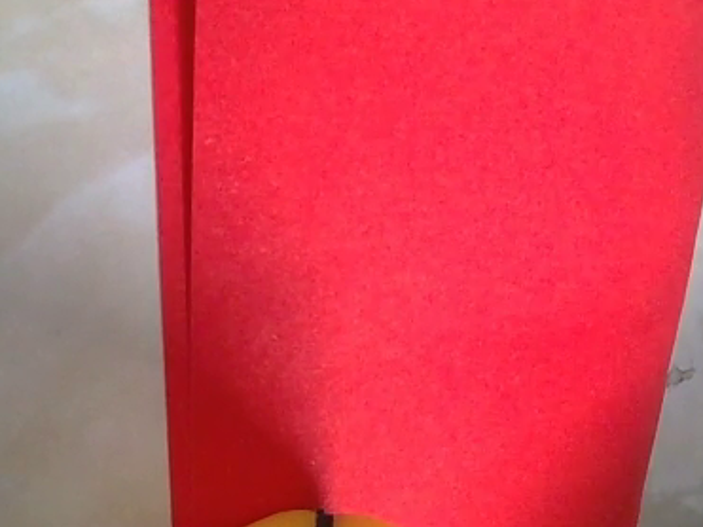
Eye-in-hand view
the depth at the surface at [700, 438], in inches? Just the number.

6.5

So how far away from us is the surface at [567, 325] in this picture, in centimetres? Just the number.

12.0

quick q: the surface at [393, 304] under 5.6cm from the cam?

No.

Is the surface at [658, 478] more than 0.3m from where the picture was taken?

No.

